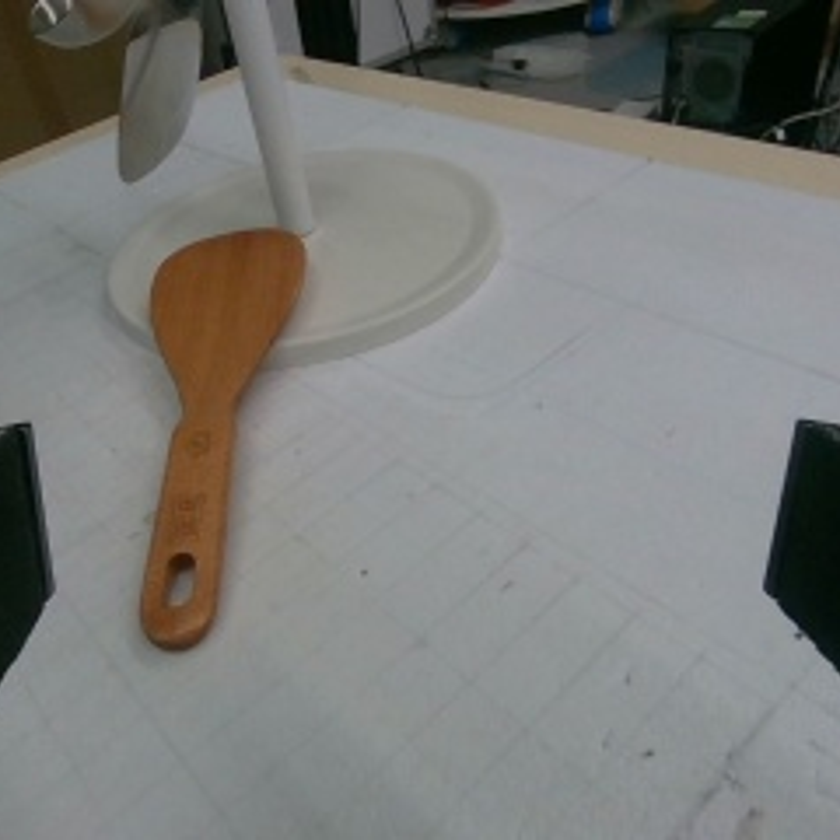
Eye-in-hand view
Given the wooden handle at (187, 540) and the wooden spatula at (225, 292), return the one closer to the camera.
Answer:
The wooden handle
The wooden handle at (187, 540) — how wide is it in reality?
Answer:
2.4 cm
